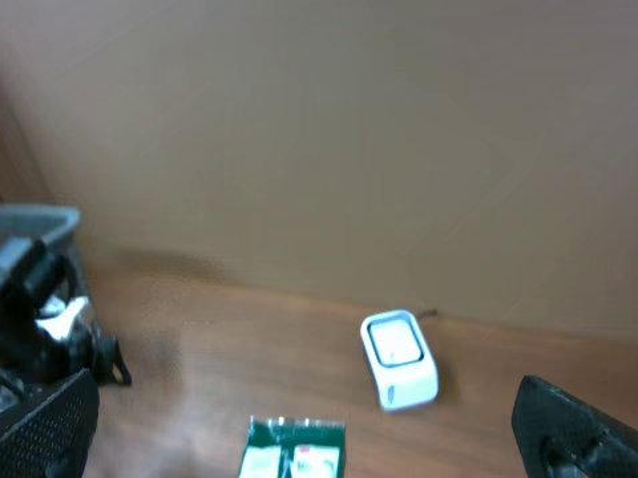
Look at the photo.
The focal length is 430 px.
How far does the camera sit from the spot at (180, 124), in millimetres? 788 millimetres.
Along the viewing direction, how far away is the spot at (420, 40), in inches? 22.7 inches.
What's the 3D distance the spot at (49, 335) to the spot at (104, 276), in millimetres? 622 millimetres.
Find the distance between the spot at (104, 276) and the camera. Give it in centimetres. 106.9 centimetres.
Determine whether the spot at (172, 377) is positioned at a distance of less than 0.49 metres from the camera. No.
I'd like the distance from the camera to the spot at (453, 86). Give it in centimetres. 59.3 centimetres.
